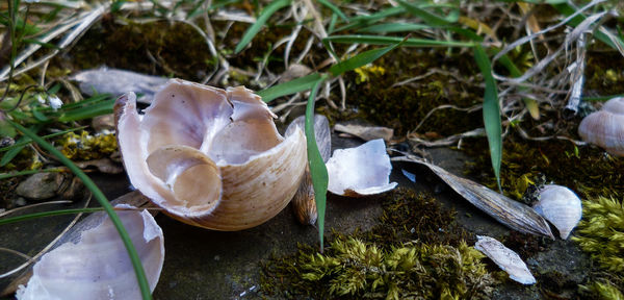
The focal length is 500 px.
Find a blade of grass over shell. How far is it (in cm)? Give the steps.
Position in the image: (317, 161)
Edges: (315, 82), (321, 251)
Size in pixels = √((321 − 315)² + (251 − 82)²) = 169 px
Real size ≈ 2.9 cm
Distance = focal length × real size / size in pixels = 500 × 2.9 / 169 = 8.6 cm
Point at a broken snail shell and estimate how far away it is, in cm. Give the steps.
Position in the image: (209, 154)
Edges: (118, 123), (299, 185)
Size in pixels = √((299 − 118)² + (185 − 123)²) = 191 px
Real size ≈ 3.4 cm
Distance = focal length × real size / size in pixels = 500 × 3.4 / 191 = 8.9 cm
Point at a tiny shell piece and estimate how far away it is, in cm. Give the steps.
Position in the image: (360, 170)
Edges: (330, 178), (389, 163)
Size in pixels = √((389 − 330)² + (178 − 163)²) = 61 px
Real size ≈ 1.2 cm
Distance = focal length × real size / size in pixels = 500 × 1.2 / 61 = 9.8 cm
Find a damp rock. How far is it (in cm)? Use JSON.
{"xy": [41, 185], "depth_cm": 9.6}
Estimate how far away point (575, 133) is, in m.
0.11
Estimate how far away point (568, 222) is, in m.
0.09
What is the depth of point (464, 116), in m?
0.12
